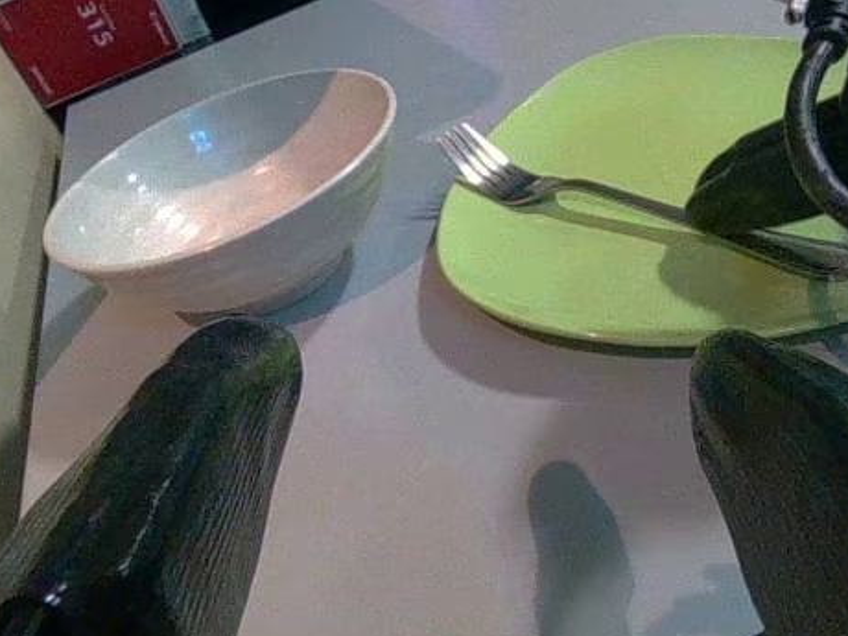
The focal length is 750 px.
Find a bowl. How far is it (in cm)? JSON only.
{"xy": [227, 209], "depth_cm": 37.3}
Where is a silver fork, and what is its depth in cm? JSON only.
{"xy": [489, 172], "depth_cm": 34.4}
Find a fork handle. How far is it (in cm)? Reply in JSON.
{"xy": [821, 260], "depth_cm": 25.2}
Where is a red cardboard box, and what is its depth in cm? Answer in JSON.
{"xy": [87, 26], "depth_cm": 71.6}
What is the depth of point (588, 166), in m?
0.338
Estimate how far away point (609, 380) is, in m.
0.248
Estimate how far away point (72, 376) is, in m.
0.337
